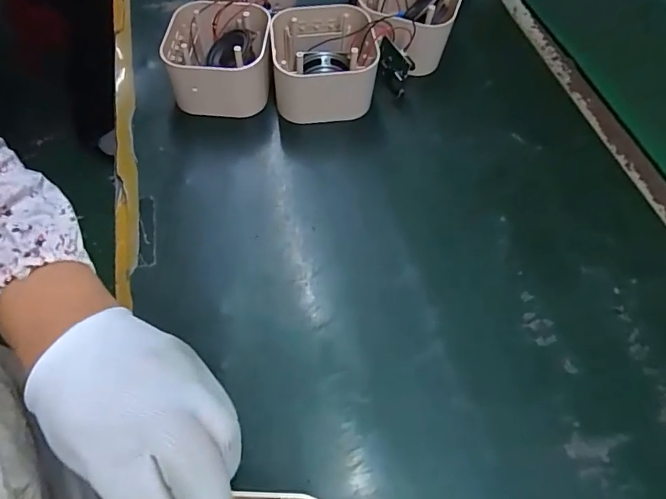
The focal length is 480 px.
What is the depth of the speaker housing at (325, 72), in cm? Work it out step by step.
Endpoints: (325, 4), (325, 123)
Actual span ≈ 10.6 cm
Apparent span = 123 − 4 = 119 px
Distance from the camera = focal length × actual span / apparent span = 480 × 10.6 / 119 = 42.8 cm
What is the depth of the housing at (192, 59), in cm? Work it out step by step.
Endpoints: (215, 0), (215, 117)
Actual span ≈ 10.6 cm
Apparent span = 117 − 0 = 117 px
Distance from the camera = focal length × actual span / apparent span = 480 × 10.6 / 117 = 43.5 cm
